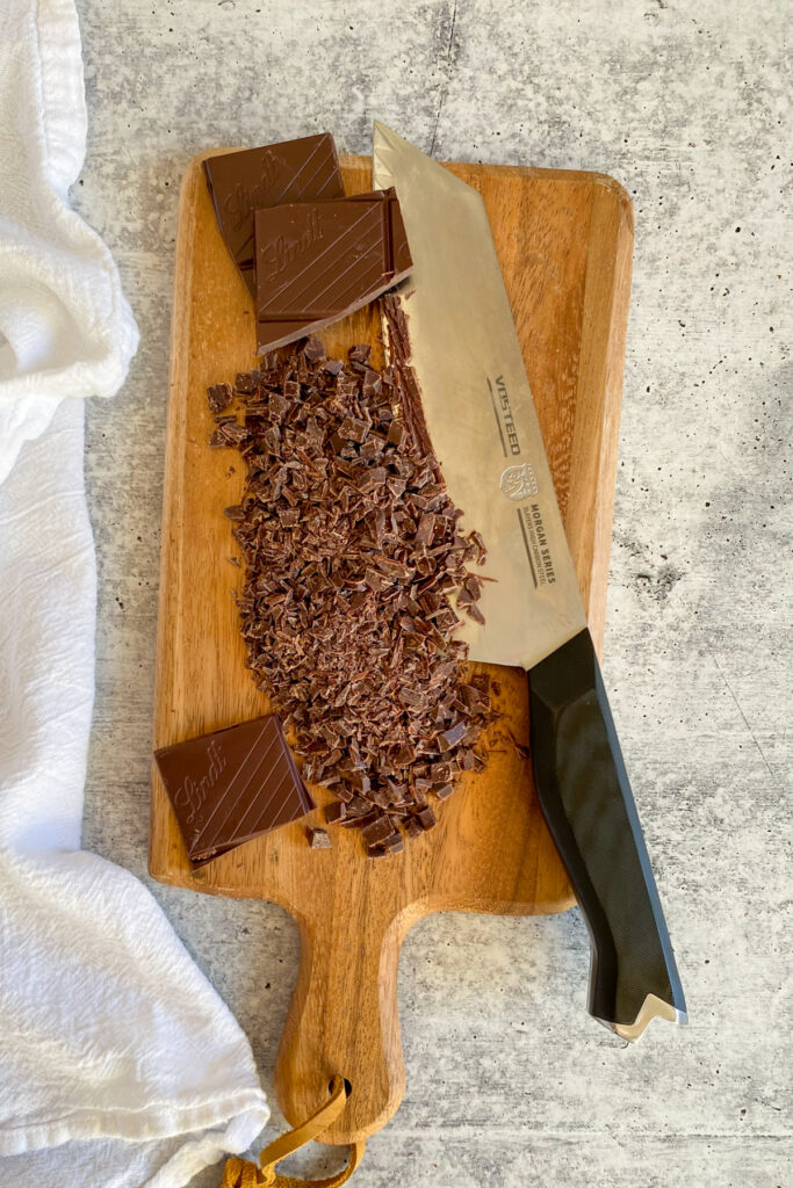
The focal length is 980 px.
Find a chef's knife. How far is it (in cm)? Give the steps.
Pixel: (531, 579)
Endpoints: (388, 130), (637, 1035)
Size in pixels = sqrt((637 - 388)^2 + (1035 - 130)^2) = 939 px
Actual size: about 32.7 cm
Distance = focal length * actual size / size in pixels = 980 * 32.7 / 939 = 34.1 cm
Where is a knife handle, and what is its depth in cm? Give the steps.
Pixel: (599, 839)
Endpoints: (556, 650), (639, 1035)
Size in pixels = sqrt((639 - 556)^2 + (1035 - 650)^2) = 394 px
Actual size: about 13.6 cm
Distance = focal length * actual size / size in pixels = 980 * 13.6 / 394 = 33.8 cm
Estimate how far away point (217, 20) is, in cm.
37.0
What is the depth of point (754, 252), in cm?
37.4
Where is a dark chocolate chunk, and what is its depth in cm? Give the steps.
Pixel: (267, 187)
Endpoints: (217, 224), (332, 139)
Size in pixels = sqrt((332 - 217)^2 + (224 - 139)^2) = 143 px
Actual size: about 5.0 cm
Distance = focal length * actual size / size in pixels = 980 * 5.0 / 143 = 34.3 cm
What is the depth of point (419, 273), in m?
0.341
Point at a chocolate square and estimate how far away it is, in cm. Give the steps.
Pixel: (325, 261)
Endpoints: (257, 311), (398, 208)
Size in pixels = sqrt((398 - 257)^2 + (311 - 208)^2) = 175 px
Actual size: about 6.0 cm
Distance = focal length * actual size / size in pixels = 980 * 6.0 / 175 = 33.6 cm
